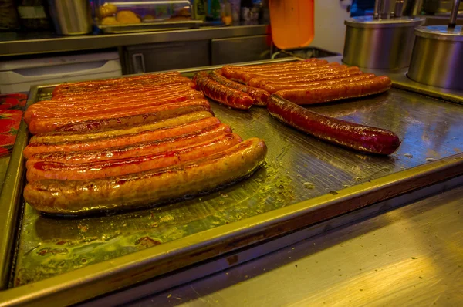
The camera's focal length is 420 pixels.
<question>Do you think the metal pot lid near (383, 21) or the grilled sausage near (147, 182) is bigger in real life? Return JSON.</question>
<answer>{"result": "grilled sausage"}</answer>
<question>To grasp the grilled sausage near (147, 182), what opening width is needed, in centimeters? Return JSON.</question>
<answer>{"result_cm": 3.2}</answer>
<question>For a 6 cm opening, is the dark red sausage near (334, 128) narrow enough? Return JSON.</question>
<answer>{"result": true}</answer>
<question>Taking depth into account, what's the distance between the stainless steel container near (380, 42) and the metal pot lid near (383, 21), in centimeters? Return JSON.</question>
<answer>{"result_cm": 3.8}</answer>
